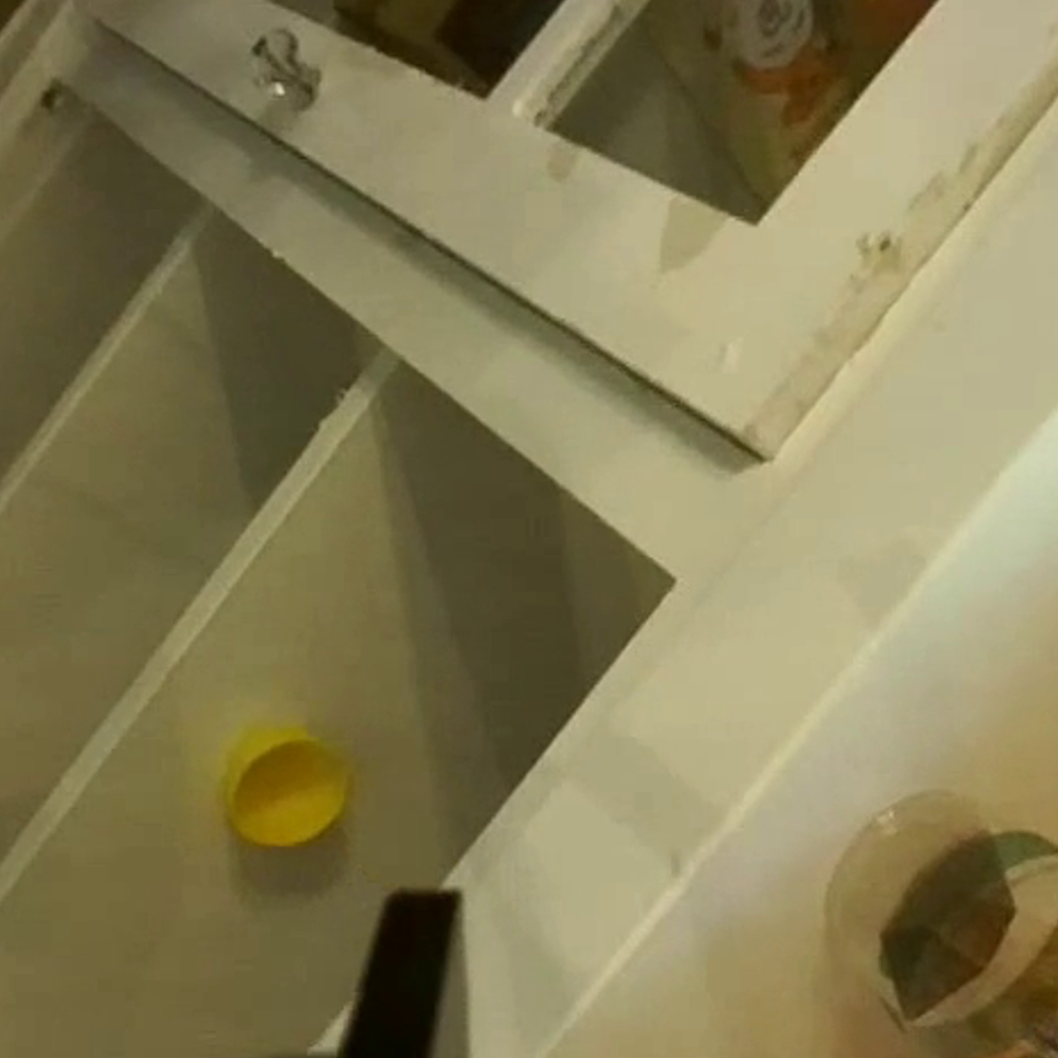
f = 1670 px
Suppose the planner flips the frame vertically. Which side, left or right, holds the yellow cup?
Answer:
left
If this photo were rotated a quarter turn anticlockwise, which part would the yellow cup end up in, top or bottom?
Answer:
bottom
